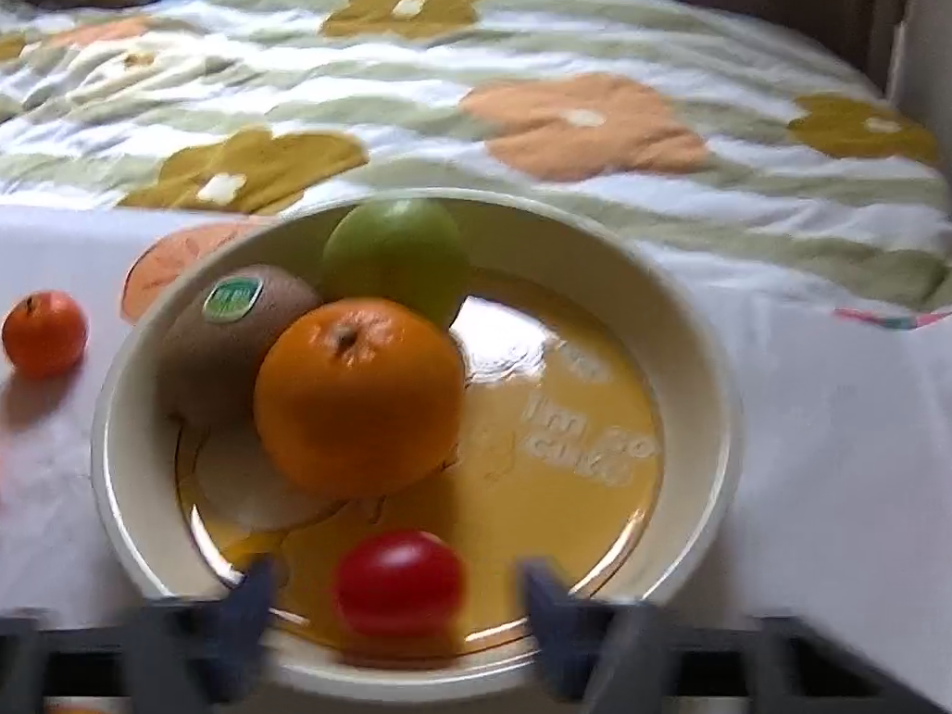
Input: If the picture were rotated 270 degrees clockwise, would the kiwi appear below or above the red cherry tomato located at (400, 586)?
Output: below
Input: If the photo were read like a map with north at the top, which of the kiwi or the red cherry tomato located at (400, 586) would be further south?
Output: the red cherry tomato
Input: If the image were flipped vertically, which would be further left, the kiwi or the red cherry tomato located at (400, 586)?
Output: the kiwi
